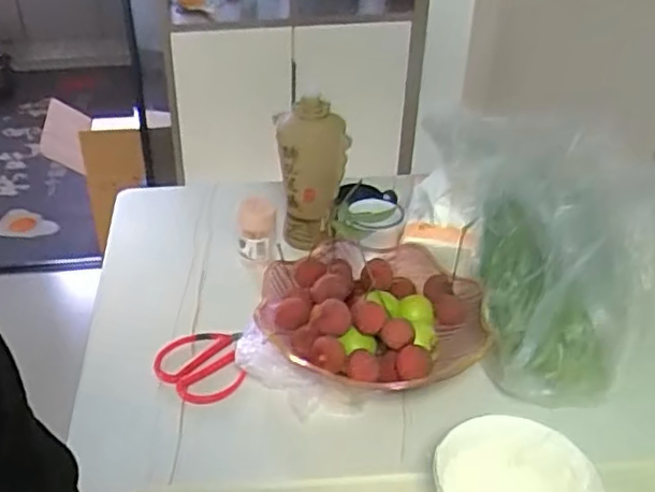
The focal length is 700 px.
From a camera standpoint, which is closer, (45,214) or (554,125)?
(554,125)

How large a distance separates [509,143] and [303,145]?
242mm

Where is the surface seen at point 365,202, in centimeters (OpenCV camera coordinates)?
(4.9, -5.6, 91.4)

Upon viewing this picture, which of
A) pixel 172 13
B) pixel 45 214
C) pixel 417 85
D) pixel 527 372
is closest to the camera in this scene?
pixel 527 372

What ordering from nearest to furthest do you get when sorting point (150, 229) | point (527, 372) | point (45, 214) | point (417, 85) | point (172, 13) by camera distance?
1. point (527, 372)
2. point (150, 229)
3. point (172, 13)
4. point (417, 85)
5. point (45, 214)

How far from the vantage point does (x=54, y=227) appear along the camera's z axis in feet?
6.929

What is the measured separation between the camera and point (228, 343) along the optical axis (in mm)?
769

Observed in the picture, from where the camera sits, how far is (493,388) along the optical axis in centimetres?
73.7

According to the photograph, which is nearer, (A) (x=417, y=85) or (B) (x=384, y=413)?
(B) (x=384, y=413)

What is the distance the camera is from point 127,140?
170.9cm

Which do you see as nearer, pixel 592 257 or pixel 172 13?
pixel 592 257

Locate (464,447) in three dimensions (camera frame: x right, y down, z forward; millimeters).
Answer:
(118, 174, 614)

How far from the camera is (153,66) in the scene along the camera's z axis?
2.398 metres

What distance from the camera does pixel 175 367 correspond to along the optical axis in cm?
75.6

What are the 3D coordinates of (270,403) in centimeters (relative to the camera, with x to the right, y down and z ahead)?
(-5.9, 16.1, 71.1)

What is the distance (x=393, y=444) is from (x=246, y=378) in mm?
161

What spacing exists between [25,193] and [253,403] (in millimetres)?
1864

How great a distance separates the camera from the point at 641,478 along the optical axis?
650mm

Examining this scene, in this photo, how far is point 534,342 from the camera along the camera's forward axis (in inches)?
28.97

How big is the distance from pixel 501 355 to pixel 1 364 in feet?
1.792

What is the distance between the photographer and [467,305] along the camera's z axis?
76.7 cm

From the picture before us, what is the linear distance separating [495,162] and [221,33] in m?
0.812

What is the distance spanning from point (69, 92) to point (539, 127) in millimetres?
2280
